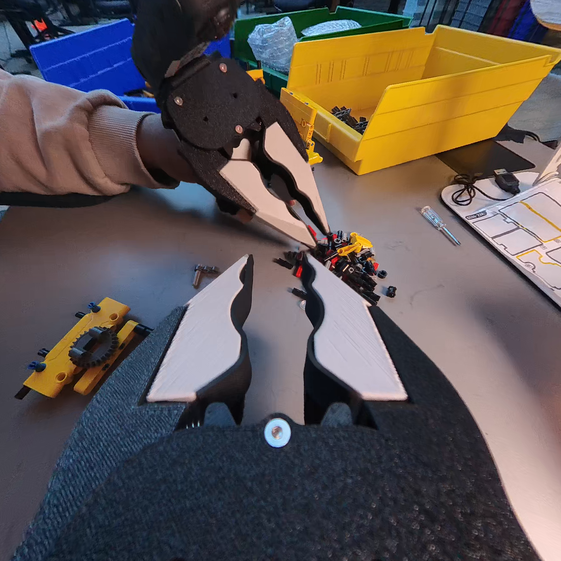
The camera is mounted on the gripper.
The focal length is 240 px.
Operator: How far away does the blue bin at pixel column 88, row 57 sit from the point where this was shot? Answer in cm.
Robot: 41.2
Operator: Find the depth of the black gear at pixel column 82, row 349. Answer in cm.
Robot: 15.9
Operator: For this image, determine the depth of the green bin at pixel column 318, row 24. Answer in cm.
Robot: 50.8
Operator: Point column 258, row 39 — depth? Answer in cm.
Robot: 42.0
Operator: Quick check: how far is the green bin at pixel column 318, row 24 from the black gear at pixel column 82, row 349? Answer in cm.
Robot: 72.7
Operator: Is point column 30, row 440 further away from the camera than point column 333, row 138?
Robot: no
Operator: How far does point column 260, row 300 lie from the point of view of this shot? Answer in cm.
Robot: 21.0
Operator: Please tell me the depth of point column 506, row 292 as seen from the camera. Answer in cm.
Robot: 21.0
